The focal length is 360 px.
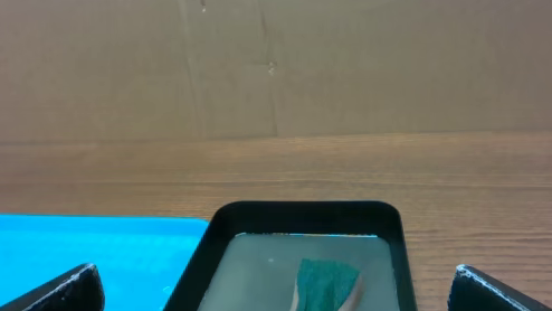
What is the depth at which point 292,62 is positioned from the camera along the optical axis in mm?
594

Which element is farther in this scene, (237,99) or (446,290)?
(237,99)

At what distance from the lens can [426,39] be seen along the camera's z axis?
53.8 centimetres

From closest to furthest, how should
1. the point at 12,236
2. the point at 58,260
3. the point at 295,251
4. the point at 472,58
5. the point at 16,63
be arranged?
the point at 295,251, the point at 58,260, the point at 12,236, the point at 472,58, the point at 16,63

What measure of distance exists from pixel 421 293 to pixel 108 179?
48.6 centimetres

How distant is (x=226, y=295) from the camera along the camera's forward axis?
1.089ft

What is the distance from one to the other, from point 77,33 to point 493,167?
0.714 m

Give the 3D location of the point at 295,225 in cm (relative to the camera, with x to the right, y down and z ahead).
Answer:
(2.1, 7.6, 39.6)

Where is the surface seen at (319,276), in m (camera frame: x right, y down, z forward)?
(0.036, 0.101, 0.305)

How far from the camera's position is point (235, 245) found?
15.49 inches

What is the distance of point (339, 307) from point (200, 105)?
0.474 metres

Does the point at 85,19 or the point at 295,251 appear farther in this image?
the point at 85,19

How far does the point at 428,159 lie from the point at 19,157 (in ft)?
2.496

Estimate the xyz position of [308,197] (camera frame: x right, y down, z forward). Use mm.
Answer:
(42, 54, 469)

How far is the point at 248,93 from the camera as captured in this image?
0.634 metres

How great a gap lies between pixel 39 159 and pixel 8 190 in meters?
0.124

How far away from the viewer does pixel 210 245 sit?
36.4 centimetres

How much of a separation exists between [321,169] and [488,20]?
318mm

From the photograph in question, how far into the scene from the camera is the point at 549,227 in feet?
1.197

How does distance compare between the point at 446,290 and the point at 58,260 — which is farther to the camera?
the point at 58,260

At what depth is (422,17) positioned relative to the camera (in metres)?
0.525

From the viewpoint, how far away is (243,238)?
404mm

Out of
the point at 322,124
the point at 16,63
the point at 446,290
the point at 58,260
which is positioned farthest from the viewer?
the point at 16,63
